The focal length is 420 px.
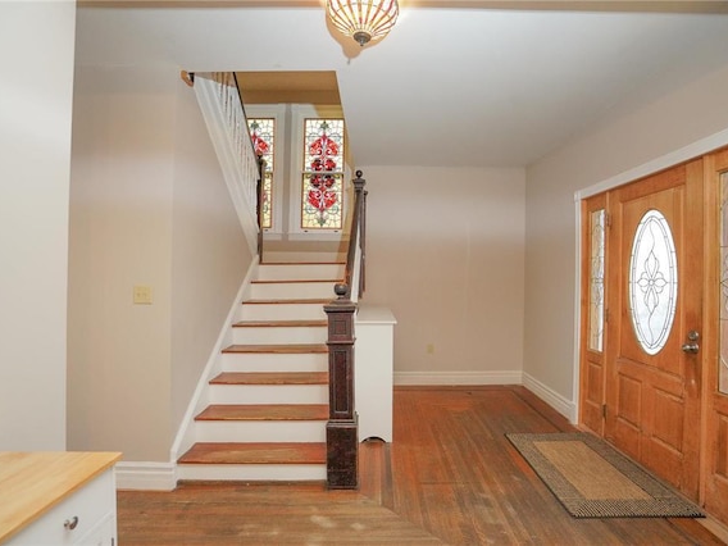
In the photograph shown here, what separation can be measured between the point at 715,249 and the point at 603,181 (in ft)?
3.90

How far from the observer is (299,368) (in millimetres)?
3261

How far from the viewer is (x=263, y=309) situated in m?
3.79

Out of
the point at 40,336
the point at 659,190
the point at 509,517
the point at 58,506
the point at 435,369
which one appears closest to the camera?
the point at 58,506

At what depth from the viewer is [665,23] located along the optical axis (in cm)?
198

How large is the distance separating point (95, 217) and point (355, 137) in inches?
88.9

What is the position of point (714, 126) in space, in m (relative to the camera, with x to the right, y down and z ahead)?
(1.91, -0.80, 2.20)

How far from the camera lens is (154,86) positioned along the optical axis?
261cm

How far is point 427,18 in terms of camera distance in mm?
2044

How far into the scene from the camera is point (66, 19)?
1.64 metres

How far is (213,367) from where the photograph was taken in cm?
315

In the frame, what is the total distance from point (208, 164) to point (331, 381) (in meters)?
1.85

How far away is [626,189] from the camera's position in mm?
3059

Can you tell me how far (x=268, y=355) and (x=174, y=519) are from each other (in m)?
1.23

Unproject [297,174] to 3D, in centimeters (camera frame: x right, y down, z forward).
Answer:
(-88, -131, 564)

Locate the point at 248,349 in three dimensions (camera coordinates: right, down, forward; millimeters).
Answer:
(-917, 607, 3364)

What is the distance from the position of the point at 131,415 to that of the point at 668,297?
346cm

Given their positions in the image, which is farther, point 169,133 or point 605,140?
point 605,140

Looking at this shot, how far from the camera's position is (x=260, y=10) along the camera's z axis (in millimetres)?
2032

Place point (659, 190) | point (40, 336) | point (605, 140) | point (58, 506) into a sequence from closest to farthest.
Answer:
point (58, 506) → point (40, 336) → point (659, 190) → point (605, 140)

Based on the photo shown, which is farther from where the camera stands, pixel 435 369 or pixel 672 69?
pixel 435 369

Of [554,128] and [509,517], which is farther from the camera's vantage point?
[554,128]

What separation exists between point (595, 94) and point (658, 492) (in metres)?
2.58
